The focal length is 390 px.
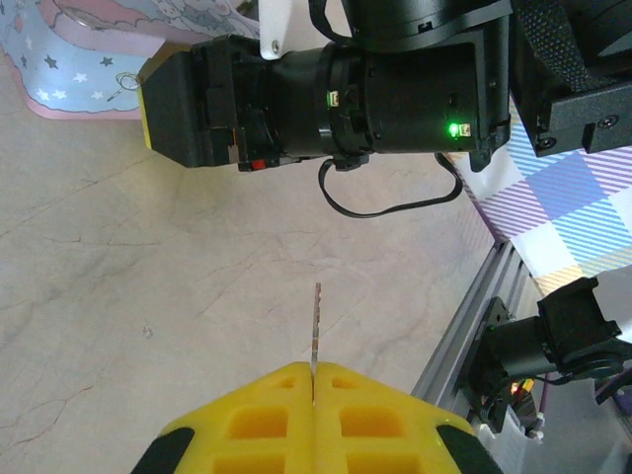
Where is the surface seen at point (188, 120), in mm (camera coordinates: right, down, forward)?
(-64, -61, 201)

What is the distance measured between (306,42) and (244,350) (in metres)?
0.406

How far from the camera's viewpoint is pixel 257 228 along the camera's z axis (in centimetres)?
29.9

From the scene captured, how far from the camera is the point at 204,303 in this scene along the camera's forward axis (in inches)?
9.52

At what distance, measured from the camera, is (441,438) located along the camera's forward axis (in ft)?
0.197

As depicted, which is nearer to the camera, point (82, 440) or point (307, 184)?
point (82, 440)

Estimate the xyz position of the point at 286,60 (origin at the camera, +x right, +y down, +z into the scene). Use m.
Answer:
(-0.012, -0.089, 0.195)

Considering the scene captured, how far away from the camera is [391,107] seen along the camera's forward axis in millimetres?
167

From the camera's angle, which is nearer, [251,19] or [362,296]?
[251,19]

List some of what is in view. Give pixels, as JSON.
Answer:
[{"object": "thin key", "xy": [316, 316]}]

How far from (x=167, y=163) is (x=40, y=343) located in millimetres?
137

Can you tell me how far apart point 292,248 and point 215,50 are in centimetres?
16.9

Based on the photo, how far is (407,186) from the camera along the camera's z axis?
1.689 ft

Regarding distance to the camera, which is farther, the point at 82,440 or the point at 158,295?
the point at 158,295

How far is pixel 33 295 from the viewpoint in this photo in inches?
7.16

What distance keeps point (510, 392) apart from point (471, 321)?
89 millimetres

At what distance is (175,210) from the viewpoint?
0.255m

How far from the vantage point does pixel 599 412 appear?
2.147ft
